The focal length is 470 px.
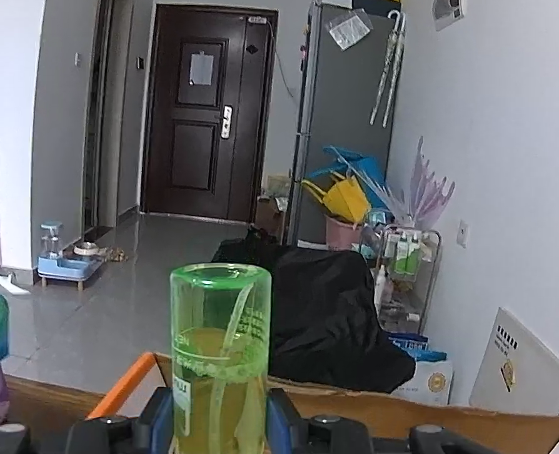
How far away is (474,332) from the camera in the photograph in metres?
1.420

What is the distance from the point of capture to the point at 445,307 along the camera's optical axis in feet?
5.542

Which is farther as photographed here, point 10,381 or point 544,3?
point 544,3

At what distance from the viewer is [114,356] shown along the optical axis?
71.90 inches

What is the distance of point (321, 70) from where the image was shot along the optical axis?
2.711 metres

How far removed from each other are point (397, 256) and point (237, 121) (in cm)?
307.1

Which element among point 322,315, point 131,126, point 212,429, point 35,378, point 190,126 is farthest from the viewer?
point 190,126

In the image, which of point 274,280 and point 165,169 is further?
point 165,169

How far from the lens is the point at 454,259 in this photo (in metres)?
1.702

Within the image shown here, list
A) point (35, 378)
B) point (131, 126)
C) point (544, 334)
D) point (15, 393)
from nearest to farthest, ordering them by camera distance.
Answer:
point (15, 393) → point (544, 334) → point (35, 378) → point (131, 126)

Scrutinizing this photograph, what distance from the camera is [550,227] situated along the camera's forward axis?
1090 millimetres

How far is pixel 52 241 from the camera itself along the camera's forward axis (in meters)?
2.496

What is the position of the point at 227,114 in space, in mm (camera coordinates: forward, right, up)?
(4436, -479, 1099)

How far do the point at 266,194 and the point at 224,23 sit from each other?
5.706 feet

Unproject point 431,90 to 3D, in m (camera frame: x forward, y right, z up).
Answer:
(2.134, 0.744, 0.669)

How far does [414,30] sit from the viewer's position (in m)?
2.416

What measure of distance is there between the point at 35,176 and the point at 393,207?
1912mm

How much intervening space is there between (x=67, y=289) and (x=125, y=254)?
0.738 m

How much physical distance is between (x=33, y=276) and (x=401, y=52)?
2.557 metres

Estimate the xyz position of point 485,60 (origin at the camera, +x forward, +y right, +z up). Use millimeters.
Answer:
(1538, 769, 625)

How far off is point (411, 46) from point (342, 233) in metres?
1.157

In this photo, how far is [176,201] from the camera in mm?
4570
